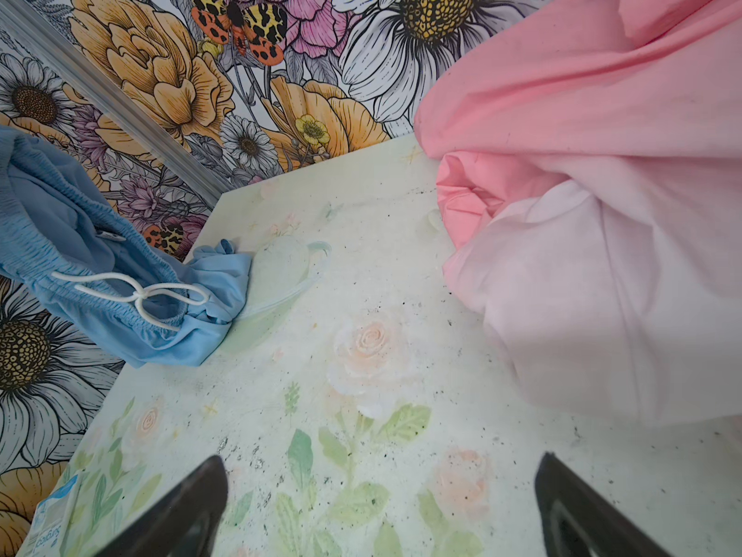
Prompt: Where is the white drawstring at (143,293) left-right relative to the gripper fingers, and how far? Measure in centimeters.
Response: left by 28.8

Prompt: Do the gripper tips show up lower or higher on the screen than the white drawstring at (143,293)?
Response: lower

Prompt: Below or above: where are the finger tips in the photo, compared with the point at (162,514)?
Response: above

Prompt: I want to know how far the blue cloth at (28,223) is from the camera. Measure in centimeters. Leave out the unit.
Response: 31.1

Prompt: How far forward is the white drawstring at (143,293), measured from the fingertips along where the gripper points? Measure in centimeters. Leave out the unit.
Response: 28.3

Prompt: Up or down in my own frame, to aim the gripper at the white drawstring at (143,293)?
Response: down

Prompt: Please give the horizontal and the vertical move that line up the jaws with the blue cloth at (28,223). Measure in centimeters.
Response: left by 34.8, then up by 0.5

